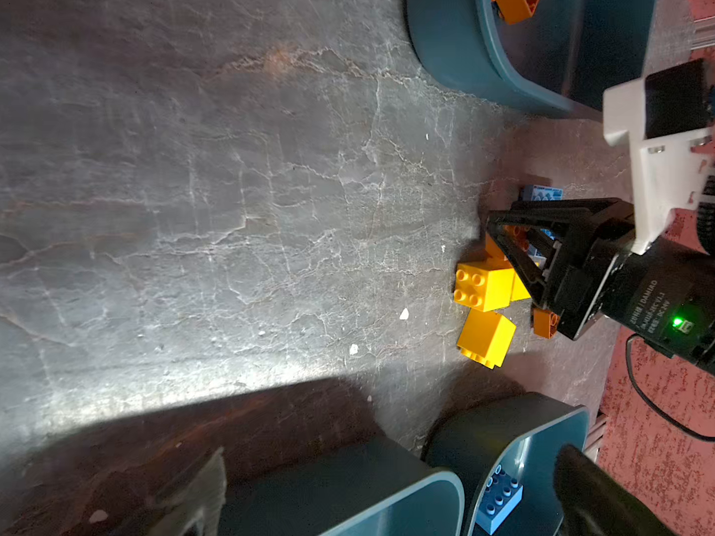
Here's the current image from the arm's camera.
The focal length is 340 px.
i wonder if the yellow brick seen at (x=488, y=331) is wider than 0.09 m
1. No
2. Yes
1.
